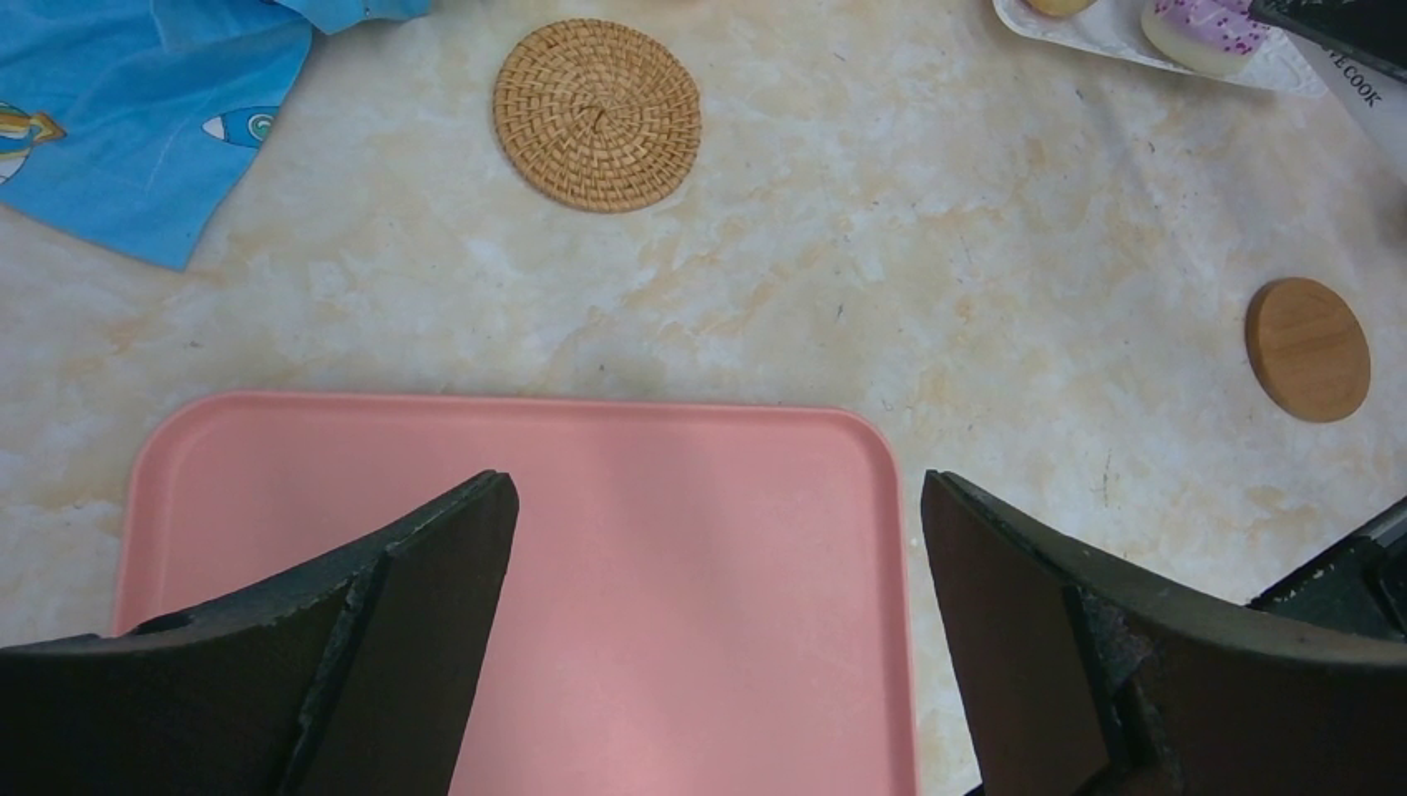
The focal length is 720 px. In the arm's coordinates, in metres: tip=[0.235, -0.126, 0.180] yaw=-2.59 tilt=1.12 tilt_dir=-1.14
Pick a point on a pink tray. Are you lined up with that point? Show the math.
Pink tray: pixel (696, 667)
Going straight down, the gripper lands at: (619, 533)
Gap right in the picture ≈ 0.036 m
Gap up in the picture ≈ -0.055 m
Picture right, in the arm's axes = (cos(yaw), sin(yaw)) = (cos(-2.59), sin(-2.59)) = (-0.852, -0.524)
Picture up, in the arm's axes = (-sin(yaw), cos(yaw)) = (0.524, -0.852)
Move = gap right × picture right + gap up × picture up = 0.036 × (-0.852, -0.524) + (-0.055) × (0.524, -0.852) = (-0.059, 0.028) m
Target = tip + move = (0.235, -0.126) + (-0.059, 0.028) = (0.176, -0.098) m
Distance to move = √((-0.059)² + 0.028²) = 0.065 m
Lined up (within 0.02 m)? 0.065 ≥ 0.02, so no
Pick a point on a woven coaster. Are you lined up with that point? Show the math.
Woven coaster: pixel (598, 125)
Going straight down, the gripper lands at: (619, 533)
Gap right in the picture ≈ -0.018 m
Gap up in the picture ≈ 0.187 m
Picture right, in the arm's axes = (cos(yaw), sin(yaw)) = (cos(-2.59), sin(-2.59)) = (-0.852, -0.524)
Picture up, in the arm's axes = (-sin(yaw), cos(yaw)) = (0.524, -0.852)
Move = gap right × picture right + gap up × picture up = -0.018 × (-0.852, -0.524) + 0.187 × (0.524, -0.852) = (0.113, -0.150) m
Target = tip + move = (0.235, -0.126) + (0.113, -0.150) = (0.348, -0.276) m
Distance to move = √(0.113² + (-0.150)²) = 0.188 m
Lined up (within 0.02 m)? 0.188 ≥ 0.02, so no
